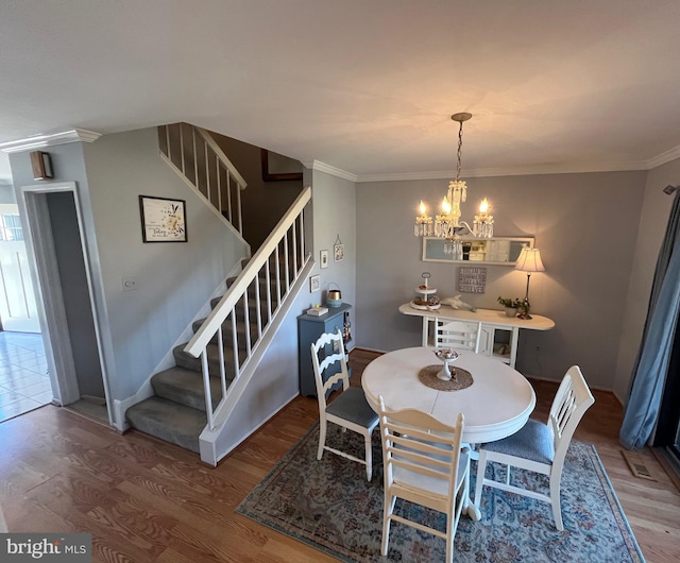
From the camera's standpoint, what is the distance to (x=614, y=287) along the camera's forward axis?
10.7ft

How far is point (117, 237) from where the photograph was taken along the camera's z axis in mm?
2562

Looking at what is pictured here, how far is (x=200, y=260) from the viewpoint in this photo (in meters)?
3.36

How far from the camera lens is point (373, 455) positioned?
2.43 metres

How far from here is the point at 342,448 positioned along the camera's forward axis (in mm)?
2521

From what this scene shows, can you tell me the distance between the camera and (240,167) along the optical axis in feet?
15.5

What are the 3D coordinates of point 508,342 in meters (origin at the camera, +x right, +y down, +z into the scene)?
(1.94, 0.71, 3.65)

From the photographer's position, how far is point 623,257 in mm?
3203

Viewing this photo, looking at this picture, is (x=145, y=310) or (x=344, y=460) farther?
(x=145, y=310)

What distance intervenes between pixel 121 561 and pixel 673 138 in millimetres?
4426

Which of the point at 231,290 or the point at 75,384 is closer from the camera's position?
the point at 231,290

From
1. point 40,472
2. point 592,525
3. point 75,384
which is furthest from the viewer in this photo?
point 75,384

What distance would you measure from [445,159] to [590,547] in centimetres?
306

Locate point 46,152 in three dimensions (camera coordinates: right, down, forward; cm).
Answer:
(-229, -101, 246)

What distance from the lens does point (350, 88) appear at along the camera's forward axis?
154 centimetres

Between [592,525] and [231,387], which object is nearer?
[592,525]

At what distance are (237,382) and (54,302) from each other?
1.96 metres

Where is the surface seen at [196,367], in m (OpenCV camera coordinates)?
(-1.39, 0.83, 3.05)

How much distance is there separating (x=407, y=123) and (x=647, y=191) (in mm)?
2685

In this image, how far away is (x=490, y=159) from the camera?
10.3ft

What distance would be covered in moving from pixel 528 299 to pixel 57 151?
463cm

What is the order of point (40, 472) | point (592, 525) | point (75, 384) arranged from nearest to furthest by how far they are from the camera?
point (592, 525) < point (40, 472) < point (75, 384)

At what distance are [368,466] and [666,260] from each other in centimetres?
271
